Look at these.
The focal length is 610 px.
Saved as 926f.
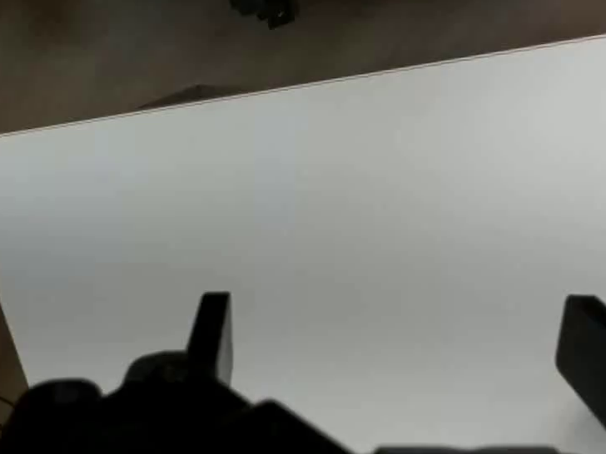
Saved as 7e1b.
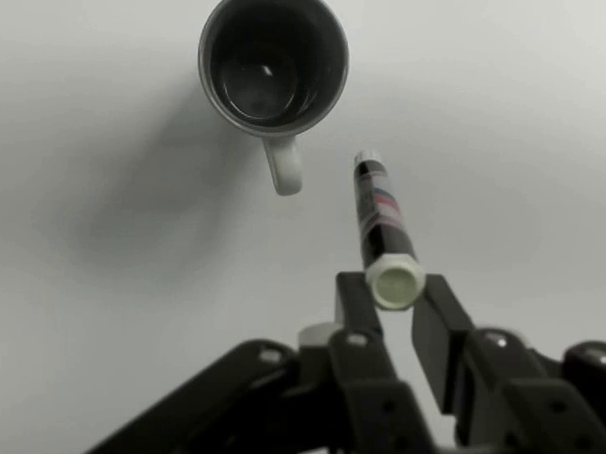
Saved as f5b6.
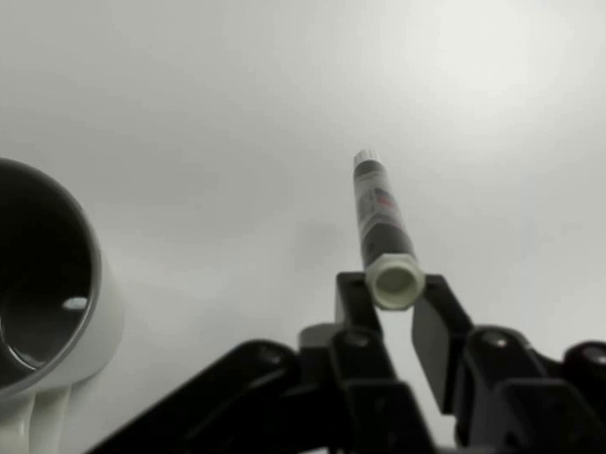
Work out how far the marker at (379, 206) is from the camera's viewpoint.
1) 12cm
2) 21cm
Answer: 2
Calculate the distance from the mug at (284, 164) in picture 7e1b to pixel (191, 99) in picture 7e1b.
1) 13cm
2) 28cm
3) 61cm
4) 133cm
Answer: 1
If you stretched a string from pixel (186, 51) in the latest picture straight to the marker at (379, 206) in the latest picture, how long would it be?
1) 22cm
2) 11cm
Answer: 1
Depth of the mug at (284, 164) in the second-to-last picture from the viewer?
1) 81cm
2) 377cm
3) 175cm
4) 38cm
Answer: 4
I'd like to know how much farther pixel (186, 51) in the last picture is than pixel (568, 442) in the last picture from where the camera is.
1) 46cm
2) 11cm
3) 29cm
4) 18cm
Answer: 3
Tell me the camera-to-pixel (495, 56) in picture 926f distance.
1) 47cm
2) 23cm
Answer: 1
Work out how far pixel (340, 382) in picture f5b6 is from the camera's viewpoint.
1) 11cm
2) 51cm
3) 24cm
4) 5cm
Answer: 1
